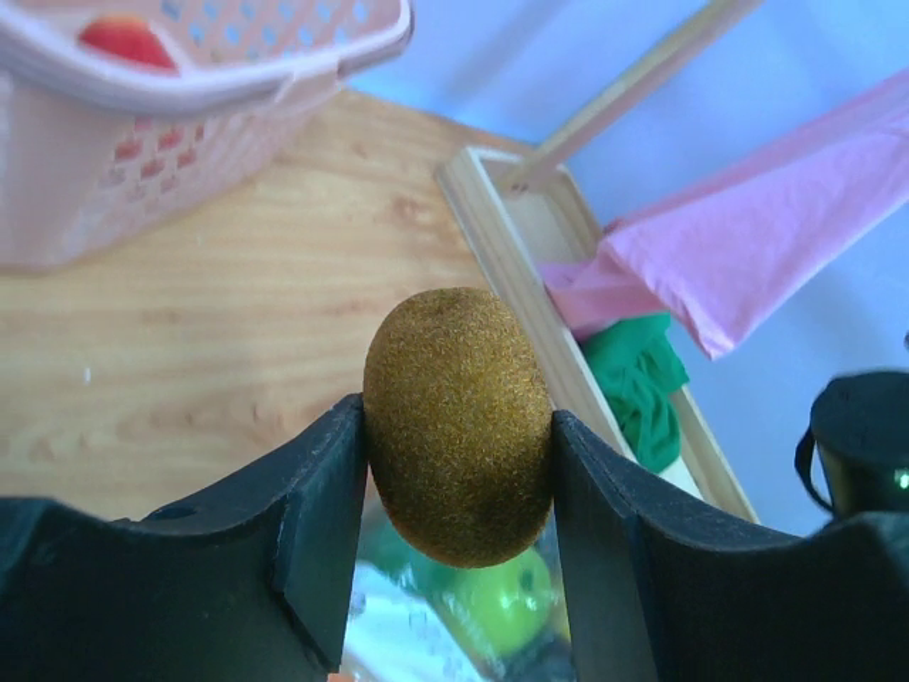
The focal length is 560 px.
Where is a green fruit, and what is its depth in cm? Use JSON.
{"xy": [497, 607], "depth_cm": 33.6}
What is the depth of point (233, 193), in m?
0.42
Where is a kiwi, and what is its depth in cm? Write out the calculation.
Position in the image: (456, 398)
Opposite edges: (448, 288), (469, 566)
Size in the image = √((469 − 448)² + (566 − 288)²) = 279 px
Physical size ≈ 6.6 cm
Depth = focal length × physical size ÷ size in the image = 560 × 6.6 ÷ 279 = 13.2 cm
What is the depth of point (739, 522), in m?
0.07
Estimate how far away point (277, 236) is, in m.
0.43
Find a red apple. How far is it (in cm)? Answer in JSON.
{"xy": [124, 36], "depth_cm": 34.6}
